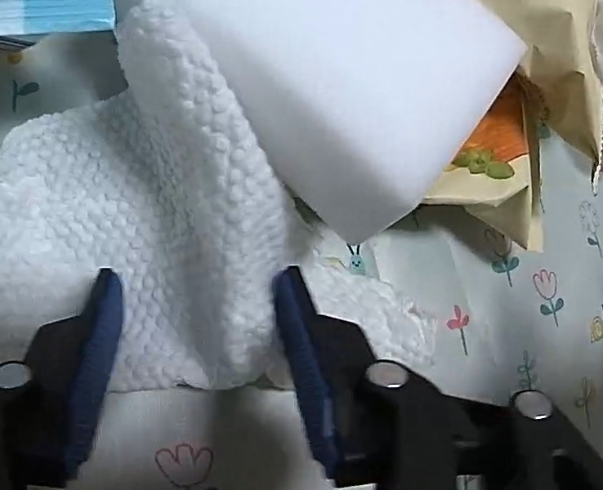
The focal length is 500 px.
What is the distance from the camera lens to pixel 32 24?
8.9 cm

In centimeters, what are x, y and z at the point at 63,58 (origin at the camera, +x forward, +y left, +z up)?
(14.0, 7.6, 5.9)

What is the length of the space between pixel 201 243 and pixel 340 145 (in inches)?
1.56

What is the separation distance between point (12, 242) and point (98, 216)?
0.024 m

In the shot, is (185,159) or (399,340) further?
(399,340)

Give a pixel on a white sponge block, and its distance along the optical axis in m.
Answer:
[318,52], 0.097 m

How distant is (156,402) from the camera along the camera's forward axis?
0.125 m

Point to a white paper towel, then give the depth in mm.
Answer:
(64, 216), 117 mm

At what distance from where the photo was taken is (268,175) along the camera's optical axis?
0.108m

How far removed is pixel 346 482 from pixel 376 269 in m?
0.091

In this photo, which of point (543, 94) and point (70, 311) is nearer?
point (70, 311)

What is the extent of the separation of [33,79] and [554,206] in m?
0.214

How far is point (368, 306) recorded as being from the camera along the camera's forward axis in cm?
14.5

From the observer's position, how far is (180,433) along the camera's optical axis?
125 millimetres

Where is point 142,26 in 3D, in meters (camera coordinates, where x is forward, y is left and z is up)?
(0.092, 0.032, 0.044)

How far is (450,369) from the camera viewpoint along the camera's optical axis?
162mm

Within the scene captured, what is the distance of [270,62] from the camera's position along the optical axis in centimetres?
9.5

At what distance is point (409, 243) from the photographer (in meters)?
0.170
